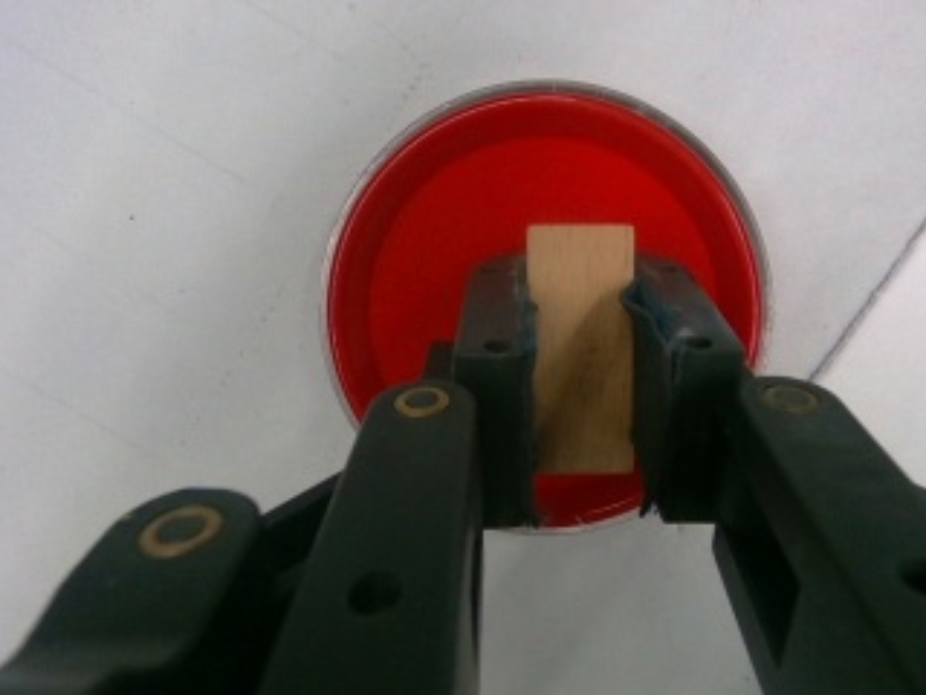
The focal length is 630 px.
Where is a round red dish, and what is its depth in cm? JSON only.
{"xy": [539, 152], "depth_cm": 10.8}
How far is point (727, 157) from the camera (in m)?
0.119
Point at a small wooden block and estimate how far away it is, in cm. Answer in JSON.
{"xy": [580, 253], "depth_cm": 9.0}
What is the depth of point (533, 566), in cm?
12.9
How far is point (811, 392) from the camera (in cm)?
7.6
